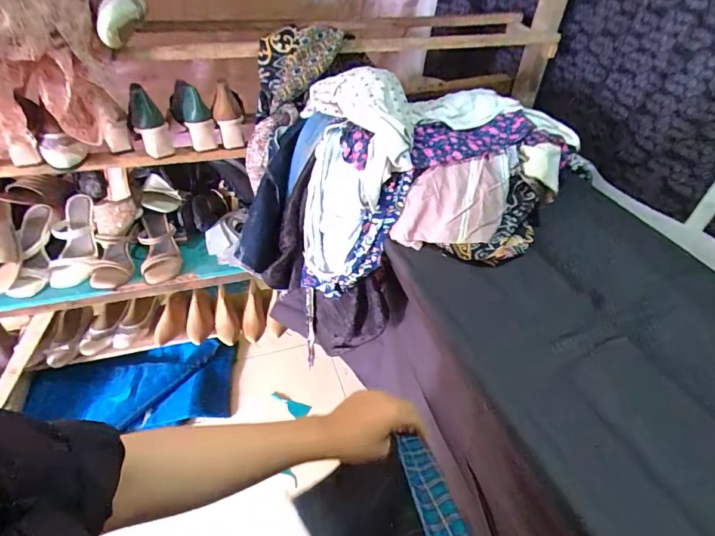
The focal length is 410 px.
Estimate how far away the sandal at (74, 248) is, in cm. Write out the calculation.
Endpoints: (79, 194), (70, 287)
Real size ≈ 21.9 cm
Size in the image = √((79 - 70)² + (287 - 194)²) = 93 px
Distance from the camera = focal length × real size / size in the image = 410 × 21.9 / 93 = 96.5 cm
